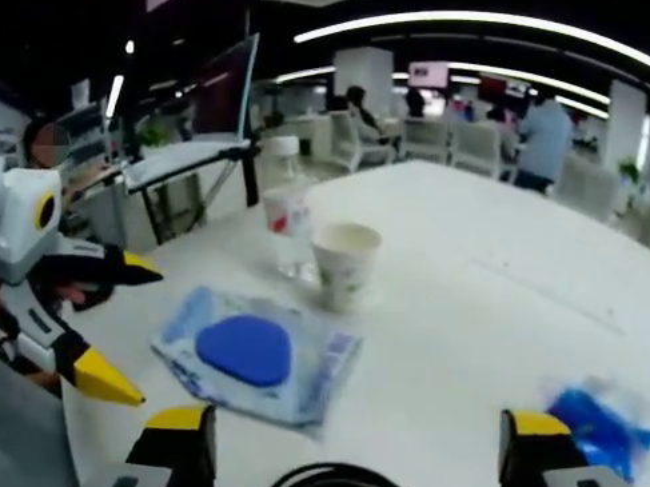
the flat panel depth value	18.2 inches.
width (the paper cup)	2.2 inches.
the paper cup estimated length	3.8 inches.
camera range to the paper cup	10.7 inches.
